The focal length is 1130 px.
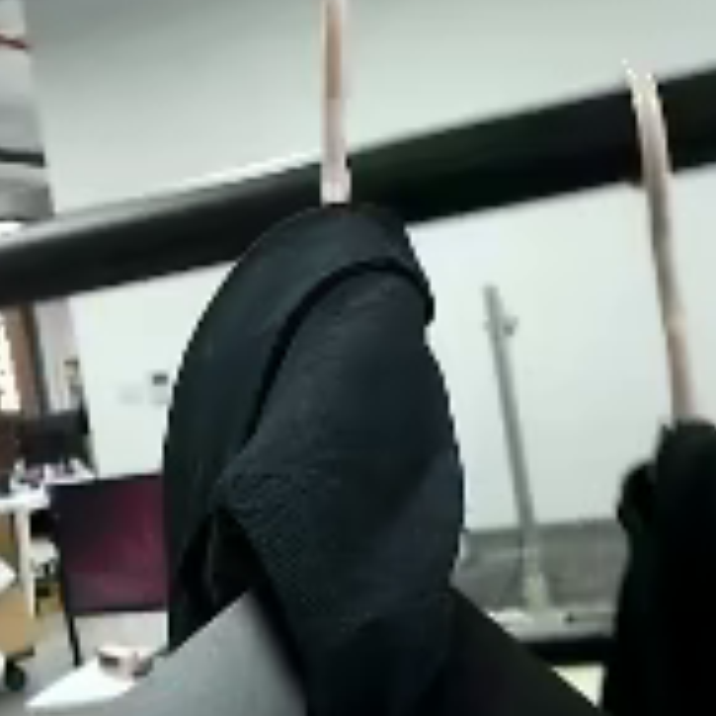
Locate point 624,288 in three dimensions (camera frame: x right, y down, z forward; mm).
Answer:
(895, -231, 3834)

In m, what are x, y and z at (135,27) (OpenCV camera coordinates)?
(-0.913, -1.356, 4.752)

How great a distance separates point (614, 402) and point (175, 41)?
230.2cm

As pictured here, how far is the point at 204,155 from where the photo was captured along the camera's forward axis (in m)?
4.618

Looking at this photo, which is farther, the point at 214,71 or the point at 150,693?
the point at 214,71

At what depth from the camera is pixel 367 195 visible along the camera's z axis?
13.49 inches

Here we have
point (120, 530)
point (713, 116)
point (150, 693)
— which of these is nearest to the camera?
point (150, 693)

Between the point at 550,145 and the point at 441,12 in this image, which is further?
the point at 441,12

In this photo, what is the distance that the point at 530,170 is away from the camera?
1.081 ft

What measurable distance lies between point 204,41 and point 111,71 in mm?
465

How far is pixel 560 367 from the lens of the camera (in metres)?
3.912

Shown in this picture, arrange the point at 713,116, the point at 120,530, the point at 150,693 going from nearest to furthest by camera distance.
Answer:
the point at 150,693 < the point at 713,116 < the point at 120,530

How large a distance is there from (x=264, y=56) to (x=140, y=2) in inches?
25.17

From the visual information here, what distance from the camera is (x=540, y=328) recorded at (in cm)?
393.8

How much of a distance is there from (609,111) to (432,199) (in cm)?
5.6

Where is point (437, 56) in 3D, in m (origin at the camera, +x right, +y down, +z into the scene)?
(0.262, -0.998, 3.844)

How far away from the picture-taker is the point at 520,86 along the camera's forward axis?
374.1 cm

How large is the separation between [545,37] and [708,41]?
1.651ft

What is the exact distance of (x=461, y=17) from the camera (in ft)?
12.516

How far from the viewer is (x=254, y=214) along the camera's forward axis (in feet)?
1.174

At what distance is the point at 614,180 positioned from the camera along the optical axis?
1.078 feet

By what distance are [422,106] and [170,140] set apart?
1278 mm
